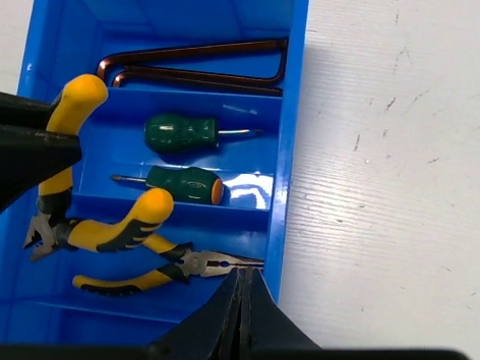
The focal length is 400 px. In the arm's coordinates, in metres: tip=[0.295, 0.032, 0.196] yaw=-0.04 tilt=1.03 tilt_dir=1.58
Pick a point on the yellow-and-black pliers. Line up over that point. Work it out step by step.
Yellow-and-black pliers: at (188, 262)
Going straight down, the gripper lands at: (276, 284)
Error right in the image ≈ -0.070 m
Error up in the image ≈ 0.017 m
Image right, in the arm's axes = (cos(yaw), sin(yaw)) = (cos(-0.04), sin(-0.04)) = (0.999, -0.040)
Image up, in the arm's axes = (-sin(yaw), cos(yaw)) = (0.040, 0.999)
Move = error right × image right + error up × image up = -0.070 × (0.999, -0.040) + 0.017 × (0.040, 0.999) = (-0.069, 0.020) m
Goal = tip + move = (0.295, 0.032) + (-0.069, 0.020) = (0.226, 0.052) m
Length of the move = √((-0.069)² + 0.020²) = 0.072 m
Lined up before moving (within 0.02 m)? 0.072 ≥ 0.02, so no
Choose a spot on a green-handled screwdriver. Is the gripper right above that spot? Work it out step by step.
Green-handled screwdriver: at (191, 185)
Going straight down, the gripper lands at: (276, 284)
Error right in the image ≈ -0.063 m
Error up in the image ≈ 0.076 m
Image right, in the arm's axes = (cos(yaw), sin(yaw)) = (cos(-0.04), sin(-0.04)) = (0.999, -0.040)
Image up, in the arm's axes = (-sin(yaw), cos(yaw)) = (0.040, 0.999)
Move = error right × image right + error up × image up = -0.063 × (0.999, -0.040) + 0.076 × (0.040, 0.999) = (-0.060, 0.078) m
Goal = tip + move = (0.295, 0.032) + (-0.060, 0.078) = (0.235, 0.110) m
Length of the move = √((-0.060)² + 0.078²) = 0.098 m
Lined up (within 0.02 m)? 0.098 ≥ 0.02, so no
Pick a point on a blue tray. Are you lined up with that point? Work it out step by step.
Blue tray: at (86, 22)
Going straight down, the gripper lands at: (276, 284)
Error right in the image ≈ -0.157 m
Error up in the image ≈ 0.218 m
Image right, in the arm's axes = (cos(yaw), sin(yaw)) = (cos(-0.04), sin(-0.04)) = (0.999, -0.040)
Image up, in the arm's axes = (-sin(yaw), cos(yaw)) = (0.040, 0.999)
Move = error right × image right + error up × image up = -0.157 × (0.999, -0.040) + 0.218 × (0.040, 0.999) = (-0.148, 0.224) m
Goal = tip + move = (0.295, 0.032) + (-0.148, 0.224) = (0.147, 0.256) m
Length of the move = √((-0.148)² + 0.224²) = 0.268 m
Lined up (within 0.02 m)? 0.268 ≥ 0.02, so no
